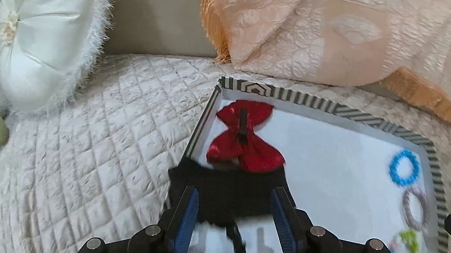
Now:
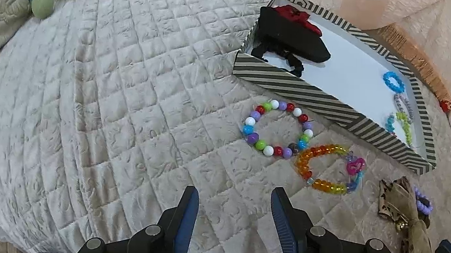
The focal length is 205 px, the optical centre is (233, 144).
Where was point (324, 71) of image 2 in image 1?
hidden
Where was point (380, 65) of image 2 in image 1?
[386, 145]
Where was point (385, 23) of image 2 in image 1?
[389, 71]
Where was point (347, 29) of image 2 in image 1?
[333, 111]
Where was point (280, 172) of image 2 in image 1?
out of view
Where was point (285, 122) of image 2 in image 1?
out of view
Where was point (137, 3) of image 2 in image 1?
[64, 139]
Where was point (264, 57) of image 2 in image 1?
[193, 235]
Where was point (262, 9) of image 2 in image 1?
[170, 172]
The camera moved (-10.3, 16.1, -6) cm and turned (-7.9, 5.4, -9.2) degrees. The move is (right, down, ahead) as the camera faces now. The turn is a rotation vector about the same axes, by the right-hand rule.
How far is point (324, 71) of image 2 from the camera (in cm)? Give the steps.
In image 1: hidden, so can't triangulate
Estimated depth: about 25.4 cm
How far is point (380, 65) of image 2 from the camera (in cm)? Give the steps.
In image 1: (386, 145)
Lens distortion: too large to triangulate
Estimated depth: about 31.3 cm
